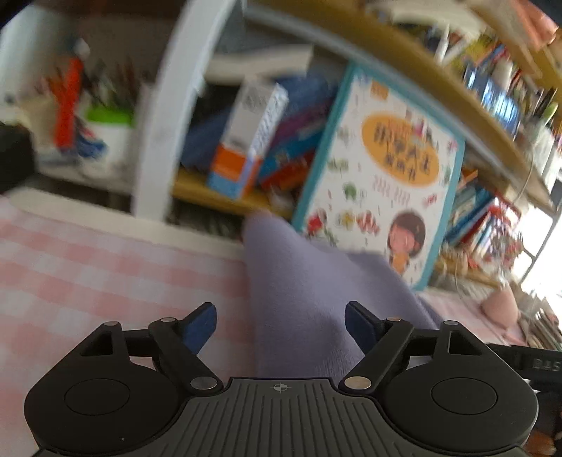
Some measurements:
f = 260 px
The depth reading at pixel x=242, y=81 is 0.260 metres.
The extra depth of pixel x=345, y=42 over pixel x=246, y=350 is 0.125 metres.
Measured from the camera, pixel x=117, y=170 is 0.306 metres away.
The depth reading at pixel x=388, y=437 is 0.038 metres.
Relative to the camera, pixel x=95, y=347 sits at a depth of 0.074 metres.
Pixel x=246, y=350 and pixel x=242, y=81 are 0.279 metres apart.
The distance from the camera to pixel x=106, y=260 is 0.198 metres.
